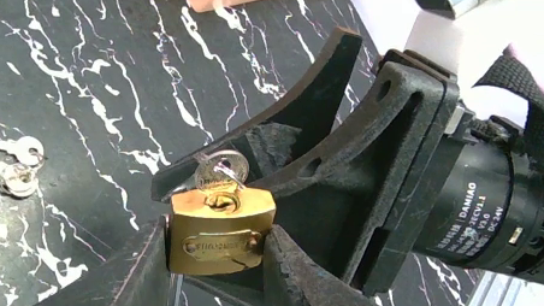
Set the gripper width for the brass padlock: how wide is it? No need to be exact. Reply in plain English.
About 1 inch.
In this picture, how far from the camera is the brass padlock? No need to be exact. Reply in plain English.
Estimated at 5 inches.
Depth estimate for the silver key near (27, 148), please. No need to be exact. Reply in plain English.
It's roughly 12 inches from the lens.
